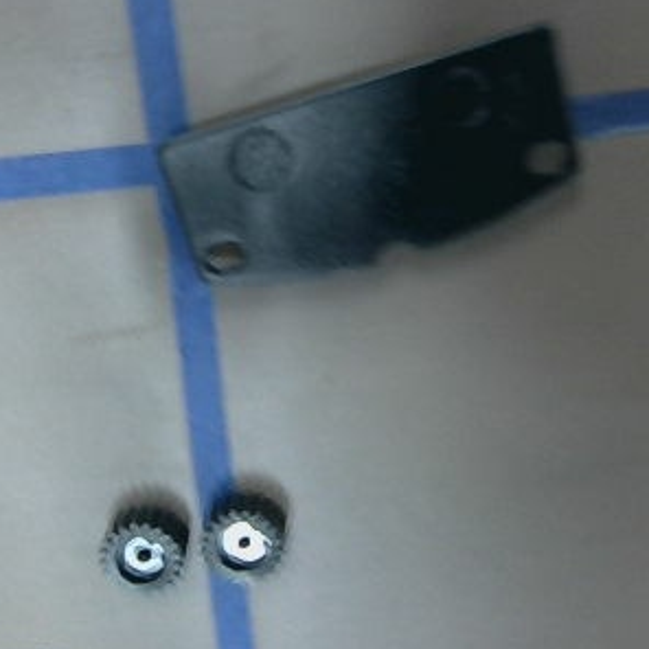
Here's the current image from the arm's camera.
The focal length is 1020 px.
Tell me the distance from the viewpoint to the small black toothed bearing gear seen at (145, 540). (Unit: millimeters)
258mm
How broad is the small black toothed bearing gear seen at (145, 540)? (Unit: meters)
0.021m
